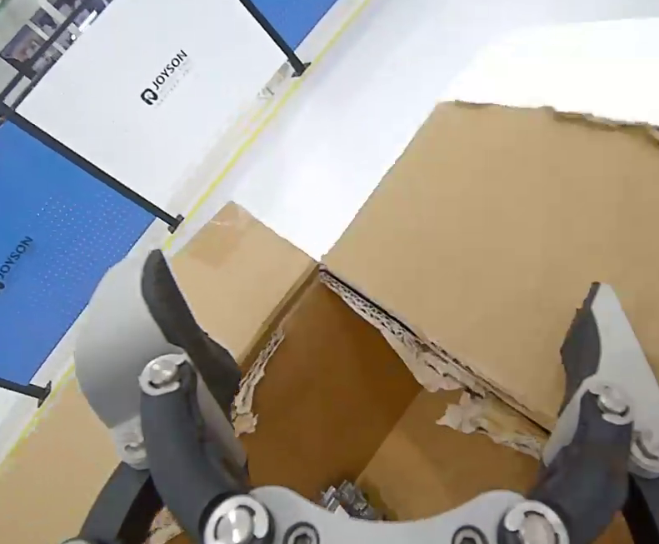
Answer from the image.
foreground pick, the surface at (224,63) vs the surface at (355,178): the surface at (355,178)
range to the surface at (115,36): 2.33 m
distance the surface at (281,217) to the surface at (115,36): 1.46 m
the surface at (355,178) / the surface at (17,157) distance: 1.91 m
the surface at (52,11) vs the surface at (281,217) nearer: the surface at (281,217)
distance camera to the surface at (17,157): 2.32 m
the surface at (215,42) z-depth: 2.60 m
